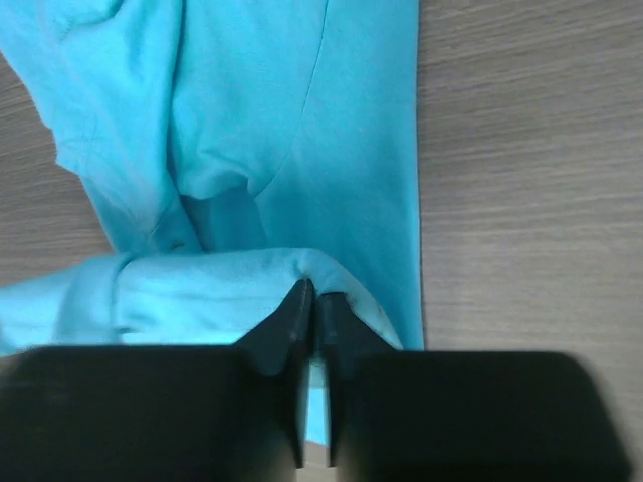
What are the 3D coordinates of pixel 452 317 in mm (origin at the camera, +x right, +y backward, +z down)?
(69, -209, 41)

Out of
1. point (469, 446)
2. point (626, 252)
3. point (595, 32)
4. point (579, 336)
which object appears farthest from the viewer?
point (579, 336)

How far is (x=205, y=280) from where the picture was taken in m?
0.17

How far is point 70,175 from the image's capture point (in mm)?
266

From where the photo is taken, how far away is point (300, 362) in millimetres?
71

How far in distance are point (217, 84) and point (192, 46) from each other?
22 millimetres

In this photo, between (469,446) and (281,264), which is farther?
(281,264)

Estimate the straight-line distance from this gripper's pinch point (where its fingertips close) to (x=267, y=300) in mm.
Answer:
23

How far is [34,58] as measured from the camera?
21.4 cm

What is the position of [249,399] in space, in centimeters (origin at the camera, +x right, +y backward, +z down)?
(-0.7, -3.8, 1.5)

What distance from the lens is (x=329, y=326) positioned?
0.10 m

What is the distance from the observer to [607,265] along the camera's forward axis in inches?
6.73

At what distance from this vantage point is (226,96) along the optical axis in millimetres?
191

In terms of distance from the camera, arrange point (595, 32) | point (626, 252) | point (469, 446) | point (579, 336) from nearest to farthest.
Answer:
point (469, 446), point (595, 32), point (626, 252), point (579, 336)

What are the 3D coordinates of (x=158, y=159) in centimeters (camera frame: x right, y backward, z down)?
(-8.6, -20.4, -4.2)

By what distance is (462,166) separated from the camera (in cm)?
17.5

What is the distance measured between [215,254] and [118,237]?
0.10 m

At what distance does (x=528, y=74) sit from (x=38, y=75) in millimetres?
248

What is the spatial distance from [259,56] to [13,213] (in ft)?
0.84

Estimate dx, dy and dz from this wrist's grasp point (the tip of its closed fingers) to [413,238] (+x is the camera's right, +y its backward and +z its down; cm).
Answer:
(4.6, -4.1, -1.9)

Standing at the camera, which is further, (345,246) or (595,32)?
(345,246)

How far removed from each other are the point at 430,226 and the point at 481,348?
0.07m

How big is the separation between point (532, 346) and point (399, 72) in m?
0.15

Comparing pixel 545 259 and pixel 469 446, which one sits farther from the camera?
pixel 545 259

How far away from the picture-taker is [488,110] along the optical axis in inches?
6.39

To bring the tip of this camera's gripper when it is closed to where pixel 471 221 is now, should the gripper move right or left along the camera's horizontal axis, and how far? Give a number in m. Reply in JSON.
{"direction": "right", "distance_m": 0.072}

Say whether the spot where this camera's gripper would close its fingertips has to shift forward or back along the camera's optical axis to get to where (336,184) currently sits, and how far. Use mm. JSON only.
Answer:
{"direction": "forward", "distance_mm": 40}
